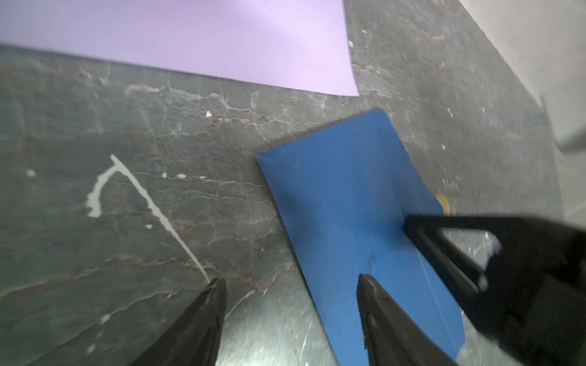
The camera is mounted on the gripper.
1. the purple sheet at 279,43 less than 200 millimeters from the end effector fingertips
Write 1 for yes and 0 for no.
1
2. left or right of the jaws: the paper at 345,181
Right, no doubt.
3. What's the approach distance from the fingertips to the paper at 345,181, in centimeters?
Around 7 centimeters forward.
